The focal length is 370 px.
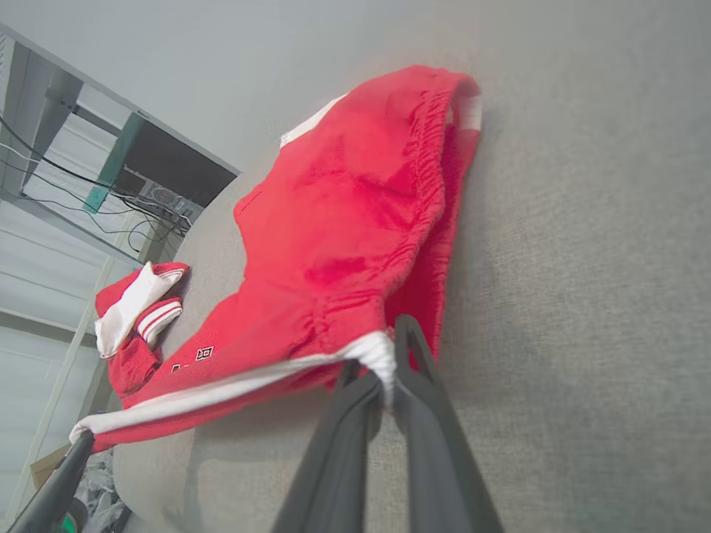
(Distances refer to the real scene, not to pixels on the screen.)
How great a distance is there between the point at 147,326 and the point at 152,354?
4.0 centimetres

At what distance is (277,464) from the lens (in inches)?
9.49

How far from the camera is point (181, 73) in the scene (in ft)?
2.543

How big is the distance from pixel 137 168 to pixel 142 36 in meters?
0.791

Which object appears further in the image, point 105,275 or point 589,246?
point 105,275

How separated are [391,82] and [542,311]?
0.173 m

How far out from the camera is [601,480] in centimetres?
11.4

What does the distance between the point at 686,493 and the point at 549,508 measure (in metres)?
0.045

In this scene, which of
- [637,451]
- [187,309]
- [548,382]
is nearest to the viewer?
[637,451]

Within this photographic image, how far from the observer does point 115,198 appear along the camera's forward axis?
4.774ft

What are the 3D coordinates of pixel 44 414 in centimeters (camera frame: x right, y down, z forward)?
(-153.2, 73.2, 180.7)

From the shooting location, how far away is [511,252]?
16.8 centimetres

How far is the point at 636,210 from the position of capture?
136mm

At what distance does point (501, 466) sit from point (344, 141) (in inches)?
8.48

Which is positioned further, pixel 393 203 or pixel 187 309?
pixel 187 309

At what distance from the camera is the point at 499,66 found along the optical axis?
0.741ft

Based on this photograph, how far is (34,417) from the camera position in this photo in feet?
5.885

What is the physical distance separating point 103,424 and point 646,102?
0.380 m

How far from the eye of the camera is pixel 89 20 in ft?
2.243

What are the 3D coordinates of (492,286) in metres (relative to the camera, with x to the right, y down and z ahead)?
(0.066, 0.009, 0.170)

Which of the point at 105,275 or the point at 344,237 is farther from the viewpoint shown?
the point at 105,275

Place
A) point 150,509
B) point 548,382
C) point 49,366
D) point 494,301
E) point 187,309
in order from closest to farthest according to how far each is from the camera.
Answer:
point 548,382 → point 494,301 → point 150,509 → point 187,309 → point 49,366

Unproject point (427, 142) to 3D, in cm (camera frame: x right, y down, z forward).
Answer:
(3.9, -6.7, 20.1)
